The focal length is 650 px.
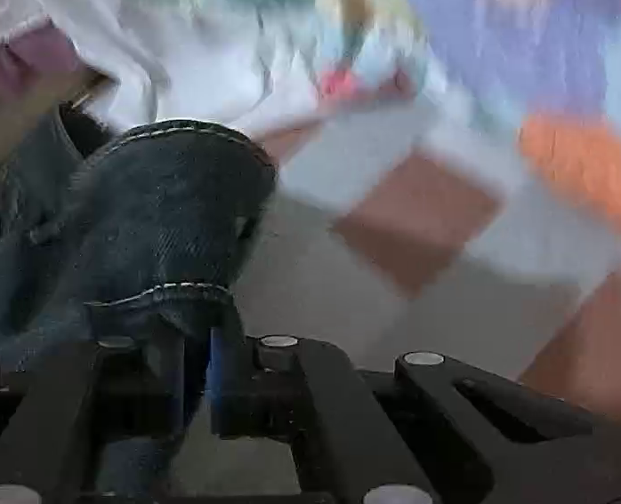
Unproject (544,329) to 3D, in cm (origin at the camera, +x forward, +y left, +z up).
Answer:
(27.3, -10.1, -3.5)

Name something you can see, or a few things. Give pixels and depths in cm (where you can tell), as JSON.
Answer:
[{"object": "checked sheet", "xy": [431, 230], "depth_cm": 32.4}, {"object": "jeans", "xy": [156, 221]}]

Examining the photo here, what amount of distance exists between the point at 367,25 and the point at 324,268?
16.4cm

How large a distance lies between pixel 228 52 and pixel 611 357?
13.13 inches

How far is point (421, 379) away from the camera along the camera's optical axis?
3.59 inches

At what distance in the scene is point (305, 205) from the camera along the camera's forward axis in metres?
0.37

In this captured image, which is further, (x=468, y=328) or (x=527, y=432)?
(x=468, y=328)

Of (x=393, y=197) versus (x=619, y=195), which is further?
(x=393, y=197)

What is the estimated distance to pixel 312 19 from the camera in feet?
1.34

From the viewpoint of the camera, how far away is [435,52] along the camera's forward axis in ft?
1.09

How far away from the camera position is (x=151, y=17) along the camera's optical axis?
1.472ft

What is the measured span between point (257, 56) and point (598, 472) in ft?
1.34

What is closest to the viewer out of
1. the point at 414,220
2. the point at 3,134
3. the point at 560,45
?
the point at 560,45

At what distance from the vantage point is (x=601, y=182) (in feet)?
0.91

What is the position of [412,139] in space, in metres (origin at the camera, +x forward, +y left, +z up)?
(0.360, -0.057, 0.061)

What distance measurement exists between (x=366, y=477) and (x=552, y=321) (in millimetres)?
229

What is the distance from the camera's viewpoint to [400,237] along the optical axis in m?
0.33

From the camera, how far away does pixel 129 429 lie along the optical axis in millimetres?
98
